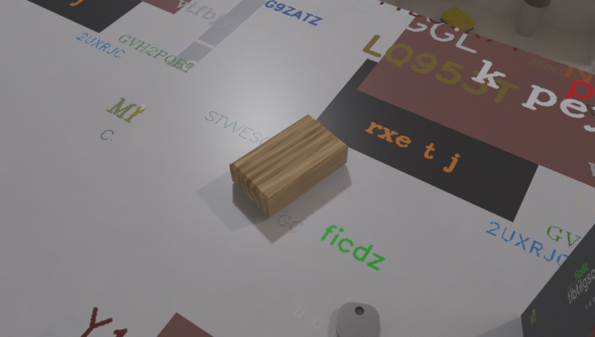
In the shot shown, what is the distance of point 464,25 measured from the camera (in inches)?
62.38

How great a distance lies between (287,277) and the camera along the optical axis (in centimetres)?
24.3

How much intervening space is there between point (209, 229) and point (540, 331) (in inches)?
5.99

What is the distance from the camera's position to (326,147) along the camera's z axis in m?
0.270

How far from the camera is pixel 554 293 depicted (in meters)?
0.196

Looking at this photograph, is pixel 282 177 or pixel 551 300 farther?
pixel 282 177

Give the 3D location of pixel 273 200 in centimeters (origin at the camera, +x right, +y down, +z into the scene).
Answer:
(-1.2, 1.5, 25.3)

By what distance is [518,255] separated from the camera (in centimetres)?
24.8

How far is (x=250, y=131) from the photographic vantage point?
0.299m

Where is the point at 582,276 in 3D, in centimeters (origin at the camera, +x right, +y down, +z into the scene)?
(9.5, 3.6, 17.5)

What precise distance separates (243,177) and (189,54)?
121 millimetres

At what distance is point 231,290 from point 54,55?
20.9 cm

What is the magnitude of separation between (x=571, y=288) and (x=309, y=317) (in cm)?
10.4

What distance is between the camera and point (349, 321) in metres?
0.226

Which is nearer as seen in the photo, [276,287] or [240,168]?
[276,287]

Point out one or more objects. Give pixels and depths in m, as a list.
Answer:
- block [288, 164]: 0.263 m

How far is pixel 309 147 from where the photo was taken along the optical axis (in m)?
0.270

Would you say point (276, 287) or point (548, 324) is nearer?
point (548, 324)
